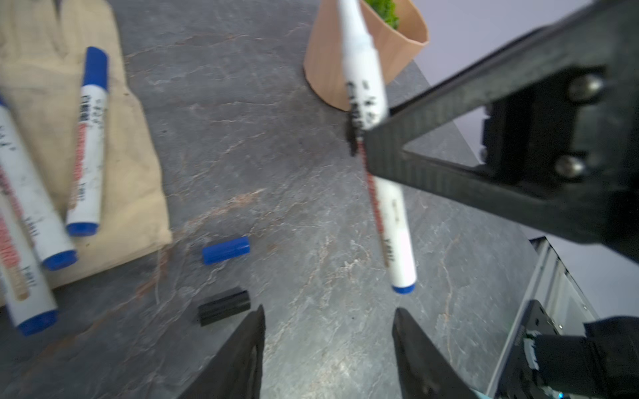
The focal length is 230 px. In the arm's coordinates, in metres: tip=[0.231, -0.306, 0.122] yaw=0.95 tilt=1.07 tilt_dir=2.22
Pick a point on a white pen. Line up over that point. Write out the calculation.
White pen: pixel (360, 57)
Where the gripper would land: (257, 332)
Error right in the image ≈ -0.016 m (measured parallel to the ground, though from here the point appears right of the landing spot)
Error up in the image ≈ 0.077 m
Image right, in the arm's axes = (cos(yaw), sin(yaw)) = (cos(0.95), sin(0.95)) = (0.582, 0.813)
Image up, in the arm's axes = (-sin(yaw), cos(yaw)) = (-0.813, 0.582)
Move = error right × image right + error up × image up = -0.016 × (0.582, 0.813) + 0.077 × (-0.813, 0.582) = (-0.072, 0.032) m
New position = tip + move = (0.231, -0.306) + (-0.072, 0.032) = (0.159, -0.274) m
Distance to move = √((-0.072)² + 0.032²) = 0.079 m
Already lined up (within 0.02 m)? 0.079 ≥ 0.02, so no
